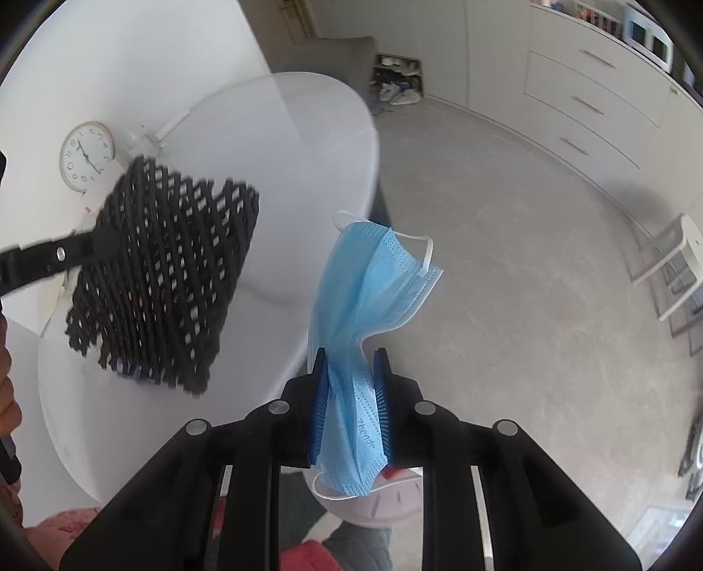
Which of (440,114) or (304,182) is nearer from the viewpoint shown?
(304,182)

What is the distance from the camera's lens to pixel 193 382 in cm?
9.0

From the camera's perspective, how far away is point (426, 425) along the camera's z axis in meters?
0.07

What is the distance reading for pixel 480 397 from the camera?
0.80 m

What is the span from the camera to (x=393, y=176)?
4.242ft

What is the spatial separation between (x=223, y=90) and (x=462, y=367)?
51.08 inches

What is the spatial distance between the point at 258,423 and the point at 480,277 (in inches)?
41.78

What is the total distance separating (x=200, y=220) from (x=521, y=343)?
3.385 feet

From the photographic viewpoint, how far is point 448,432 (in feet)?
0.20

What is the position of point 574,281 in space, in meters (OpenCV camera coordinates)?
(0.953, -0.038, 0.863)

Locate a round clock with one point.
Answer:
(86, 156)

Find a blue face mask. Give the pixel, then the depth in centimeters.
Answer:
[365, 299], 12.5 centimeters

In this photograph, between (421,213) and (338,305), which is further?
(421,213)

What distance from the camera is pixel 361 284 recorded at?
128 millimetres

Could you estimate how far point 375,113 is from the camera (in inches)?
63.35

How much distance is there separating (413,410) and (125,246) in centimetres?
14.6

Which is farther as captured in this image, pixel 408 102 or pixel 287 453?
pixel 408 102

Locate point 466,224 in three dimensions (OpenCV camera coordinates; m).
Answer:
(0.508, -0.291, 1.090)

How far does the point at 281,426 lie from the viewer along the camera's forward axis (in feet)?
0.22
